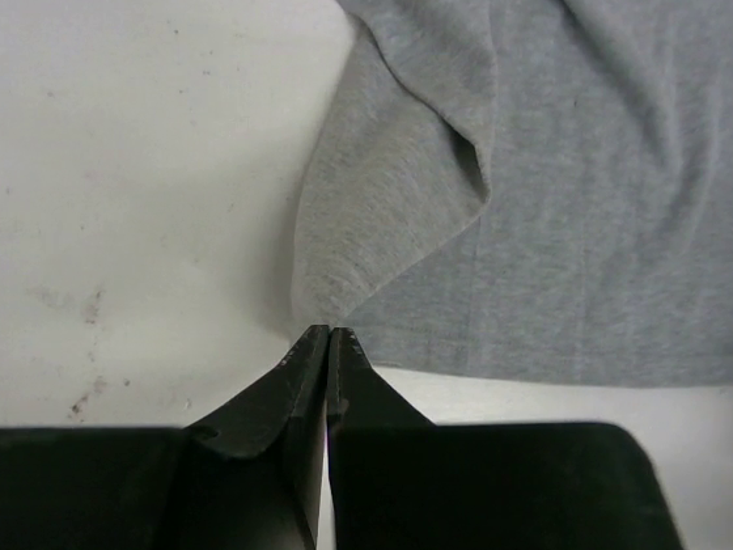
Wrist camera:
<question>what is distance of point (393, 445) to the camera</question>
<answer>1.3 inches</answer>
<question>Between point (261, 401) and point (80, 401), how far is it?</question>
<answer>7.8 inches</answer>
<question>Looking at this photo, is point (418, 273) or point (320, 293) farther from where the picture was taken?</question>
<answer>point (418, 273)</answer>
<question>What's the range from the camera to point (80, 231)?</question>
<answer>9.5 inches</answer>
<question>what depth is point (286, 447) at</question>
<answer>2.6 inches</answer>
<question>Need the farther of point (261, 401) and point (80, 401) from the camera.</question>
<answer>point (80, 401)</answer>
<question>Let me check the distance from point (286, 447) to point (418, 273).</question>
<answer>8.4 inches</answer>
